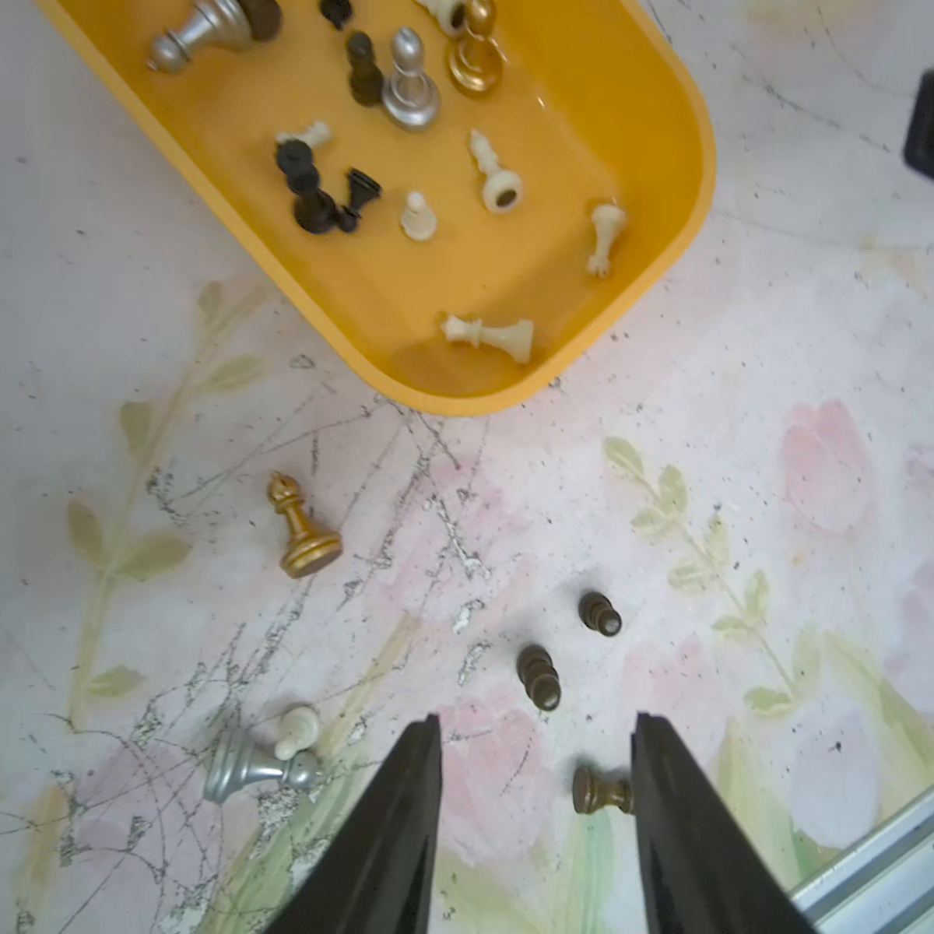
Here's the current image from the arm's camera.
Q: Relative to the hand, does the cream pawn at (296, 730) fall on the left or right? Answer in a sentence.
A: The lateral correction needed for the cream pawn at (296, 730) is to the left.
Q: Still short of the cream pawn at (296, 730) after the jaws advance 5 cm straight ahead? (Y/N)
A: Y.
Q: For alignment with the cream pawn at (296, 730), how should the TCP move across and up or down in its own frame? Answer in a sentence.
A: To line the gripper up with the cream pawn at (296, 730) in its own frame, it should move 10.0 cm left and 10.6 cm down.
